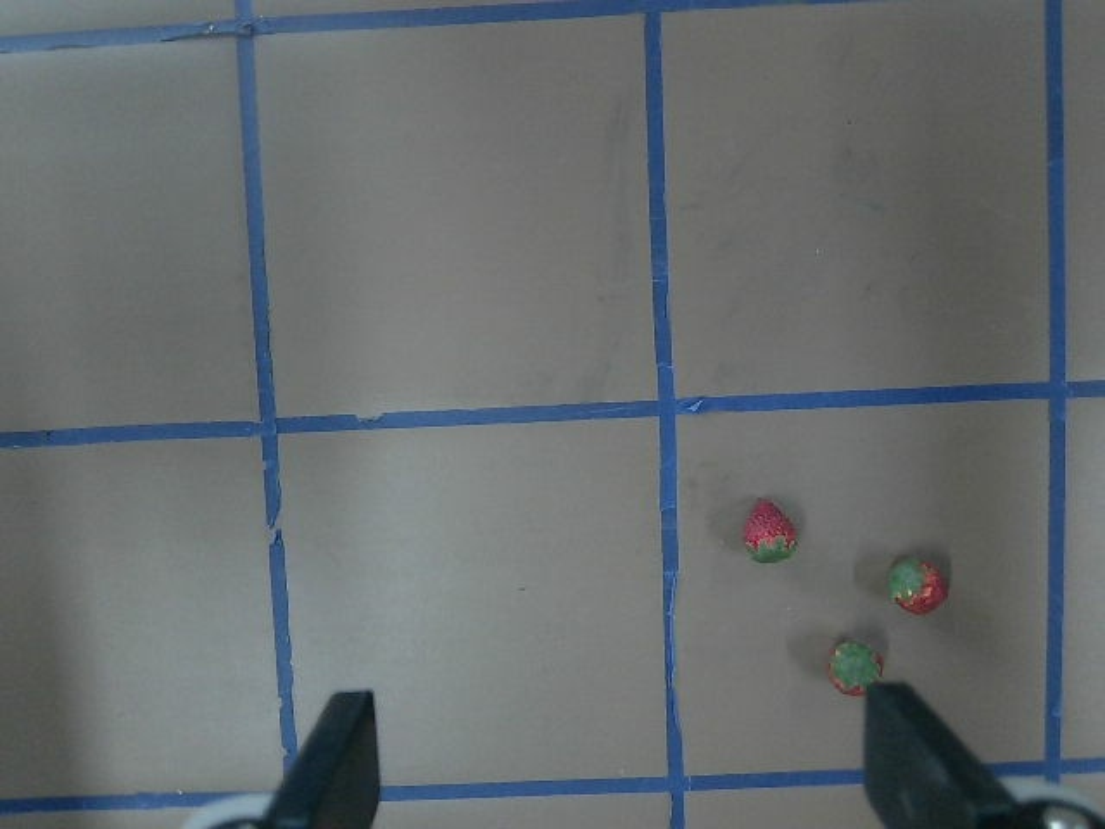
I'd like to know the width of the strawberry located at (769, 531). approximately 1.1 inches
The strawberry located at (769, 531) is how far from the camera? approximately 18.3 inches
